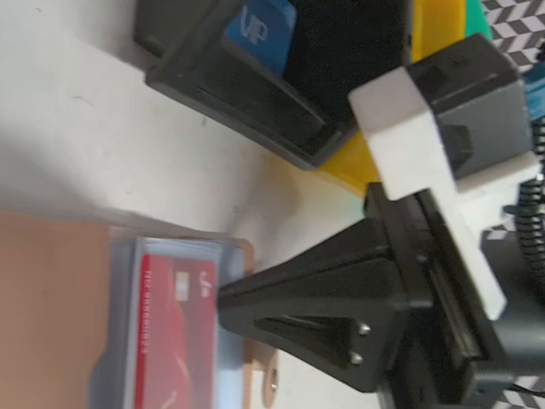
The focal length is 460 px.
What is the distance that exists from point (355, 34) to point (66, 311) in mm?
193

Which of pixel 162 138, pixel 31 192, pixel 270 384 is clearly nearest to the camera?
pixel 31 192

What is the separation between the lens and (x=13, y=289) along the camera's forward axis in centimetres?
13.8

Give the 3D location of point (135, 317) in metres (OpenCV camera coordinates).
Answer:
(-0.054, 0.041, 0.176)

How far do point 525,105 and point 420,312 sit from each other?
0.08 meters

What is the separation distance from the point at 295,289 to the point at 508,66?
111 mm

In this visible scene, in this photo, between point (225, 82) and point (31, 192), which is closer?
point (31, 192)

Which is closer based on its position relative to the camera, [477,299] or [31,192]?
[31,192]

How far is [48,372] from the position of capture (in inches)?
5.80

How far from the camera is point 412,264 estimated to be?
0.20m

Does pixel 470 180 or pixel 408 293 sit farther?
pixel 408 293

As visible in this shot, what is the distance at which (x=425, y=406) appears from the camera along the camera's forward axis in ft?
0.65

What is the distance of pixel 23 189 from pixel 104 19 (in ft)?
0.23

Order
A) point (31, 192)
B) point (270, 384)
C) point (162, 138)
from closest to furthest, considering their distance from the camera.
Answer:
1. point (31, 192)
2. point (162, 138)
3. point (270, 384)

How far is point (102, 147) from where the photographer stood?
0.17 metres

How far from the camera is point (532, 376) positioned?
0.21 metres

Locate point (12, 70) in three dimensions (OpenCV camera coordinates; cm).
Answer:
(-8.5, -4.1, 13.8)

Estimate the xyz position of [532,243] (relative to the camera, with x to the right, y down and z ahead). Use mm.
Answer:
(97, 13, 198)

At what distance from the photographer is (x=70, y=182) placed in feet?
0.52

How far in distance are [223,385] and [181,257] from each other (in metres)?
0.07

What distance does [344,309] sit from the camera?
0.20 metres

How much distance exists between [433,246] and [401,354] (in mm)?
46

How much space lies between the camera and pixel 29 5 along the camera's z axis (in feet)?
0.47
